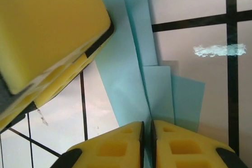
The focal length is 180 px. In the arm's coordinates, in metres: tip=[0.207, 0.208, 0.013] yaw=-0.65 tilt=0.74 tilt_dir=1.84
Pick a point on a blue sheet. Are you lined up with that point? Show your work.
Blue sheet: pixel (128, 71)
Where the gripper would land if lowered straight down: (155, 126)
Offset right in the image ≈ -0.015 m
Offset up in the image ≈ 0.030 m
Image right, in the arm's axes = (cos(yaw), sin(yaw)) = (cos(-0.65), sin(-0.65)) = (0.796, -0.605)
Image up, in the arm's axes = (-sin(yaw), cos(yaw)) = (0.605, 0.796)
Move = offset right × image right + offset up × image up = -0.015 × (0.796, -0.605) + 0.030 × (0.605, 0.796) = (0.006, 0.033) m
Goal = tip + move = (0.207, 0.208) + (0.006, 0.033) = (0.213, 0.241) m
Distance to move = √(0.006² + 0.033²) = 0.034 m
Lined up (within 0.02 m)? 0.034 ≥ 0.02, so no
